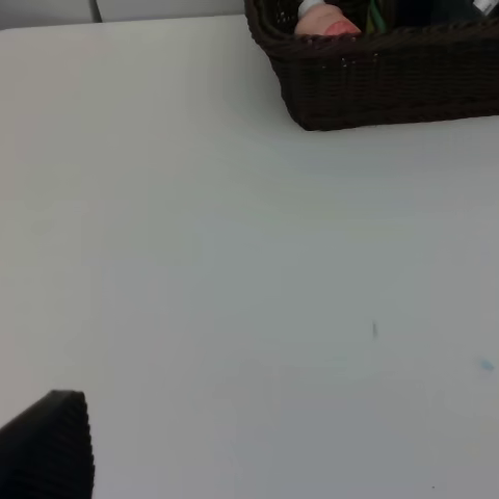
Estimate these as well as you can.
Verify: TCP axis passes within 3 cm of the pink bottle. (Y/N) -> N.
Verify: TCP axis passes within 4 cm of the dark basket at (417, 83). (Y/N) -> N.
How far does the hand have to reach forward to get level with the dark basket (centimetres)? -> 38.1 cm along the approach axis.
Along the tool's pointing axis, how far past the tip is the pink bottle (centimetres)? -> I'd say 42.1 cm.
